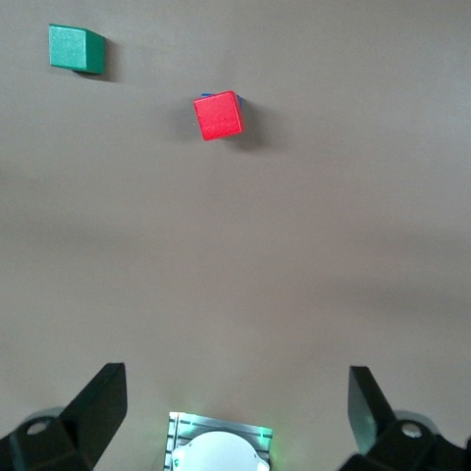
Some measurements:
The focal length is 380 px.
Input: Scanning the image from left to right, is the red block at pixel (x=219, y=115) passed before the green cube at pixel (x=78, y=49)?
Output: No
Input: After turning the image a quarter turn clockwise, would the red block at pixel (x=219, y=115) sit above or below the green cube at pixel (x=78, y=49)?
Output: Below
